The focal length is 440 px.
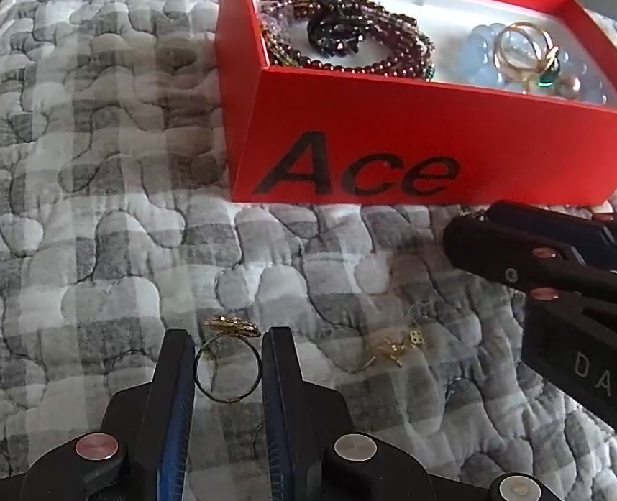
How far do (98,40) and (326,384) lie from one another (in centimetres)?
17.0

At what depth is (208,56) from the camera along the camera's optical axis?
0.706ft

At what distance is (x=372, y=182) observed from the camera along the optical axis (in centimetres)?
18.1

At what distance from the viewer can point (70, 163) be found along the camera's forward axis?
0.551ft

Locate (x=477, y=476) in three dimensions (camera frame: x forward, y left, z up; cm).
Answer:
(14.5, -5.2, -6.8)

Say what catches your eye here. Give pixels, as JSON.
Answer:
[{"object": "thin gold ring", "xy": [228, 367]}]

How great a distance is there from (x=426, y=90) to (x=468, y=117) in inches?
0.84

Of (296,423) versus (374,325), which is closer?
(296,423)

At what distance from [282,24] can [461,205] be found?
0.098 meters

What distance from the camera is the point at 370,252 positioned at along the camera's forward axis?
18.2 cm

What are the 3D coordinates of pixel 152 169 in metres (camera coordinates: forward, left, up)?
(0.175, 0.053, 0.027)

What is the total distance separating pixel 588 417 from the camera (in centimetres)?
16.5

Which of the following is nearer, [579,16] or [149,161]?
[149,161]

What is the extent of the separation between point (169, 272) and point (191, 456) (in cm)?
5.6

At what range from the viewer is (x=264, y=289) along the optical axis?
0.533ft

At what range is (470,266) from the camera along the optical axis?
6.90 inches

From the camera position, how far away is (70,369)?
0.432 feet

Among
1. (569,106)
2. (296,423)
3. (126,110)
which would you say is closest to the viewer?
(296,423)
